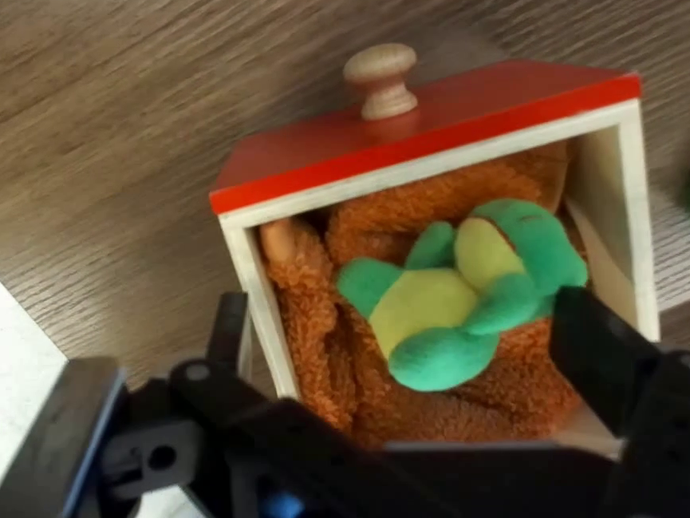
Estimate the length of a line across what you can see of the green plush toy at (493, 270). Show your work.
Actual span ≈ 5.8 cm
Endpoints: (377, 340), (563, 229)
Apparent span = √((563 - 377)² + (340 - 229)²) = 217 px
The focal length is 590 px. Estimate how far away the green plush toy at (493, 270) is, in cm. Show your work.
Depth = focal length × actual span / apparent span = 590 × 5.8 / 217 = 15.8 cm
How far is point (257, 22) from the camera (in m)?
0.226
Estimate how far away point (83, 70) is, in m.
0.234
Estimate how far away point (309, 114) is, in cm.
24.1
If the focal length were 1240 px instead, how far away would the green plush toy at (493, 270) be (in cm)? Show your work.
Depth = focal length × actual span / apparent span = 1240 × 5.8 / 217 = 33.1 cm
